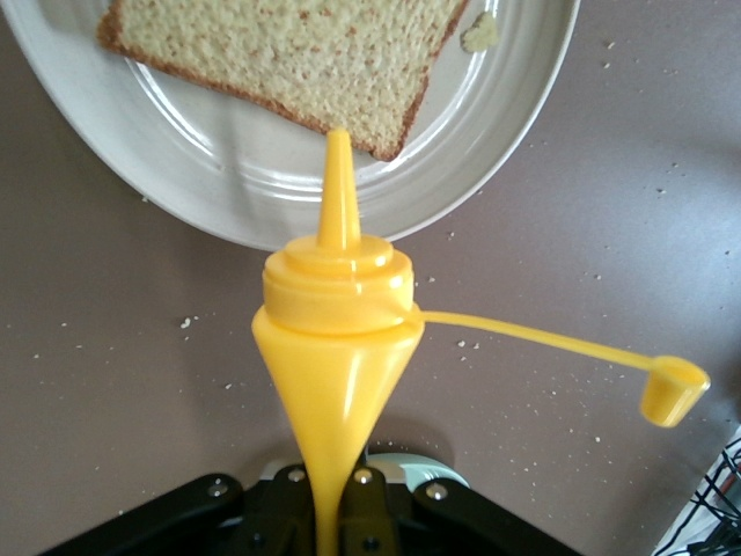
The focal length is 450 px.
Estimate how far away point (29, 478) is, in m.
0.246
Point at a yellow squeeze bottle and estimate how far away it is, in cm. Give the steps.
Pixel: (338, 327)
Opposite edges: (257, 313), (402, 370)
Apparent span = √((402 - 257)² + (370 - 313)²) = 156 px
Physical span ≈ 3.9 cm
Depth = focal length · physical span / apparent span = 450 · 3.9 / 156 = 11.2 cm
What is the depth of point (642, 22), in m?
0.223
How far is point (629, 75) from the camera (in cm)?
23.6
